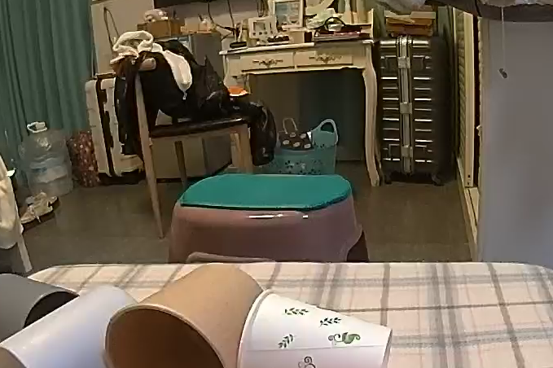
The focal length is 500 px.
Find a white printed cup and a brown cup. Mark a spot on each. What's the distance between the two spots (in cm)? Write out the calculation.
White printed cup: at (300, 352), depth ≈ 28.0 cm
Brown cup: at (169, 348), depth ≈ 34.4 cm
Offset across the image ≈ 9.5 cm
Depth offset = 34.4 - 28.0 = 6.4 cm
Distance = √(offset across the image² + depth offset²) = √(9.5² + 6.4²) = 11.5 cm
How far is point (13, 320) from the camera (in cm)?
32.4
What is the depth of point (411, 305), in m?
0.413
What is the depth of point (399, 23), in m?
2.138
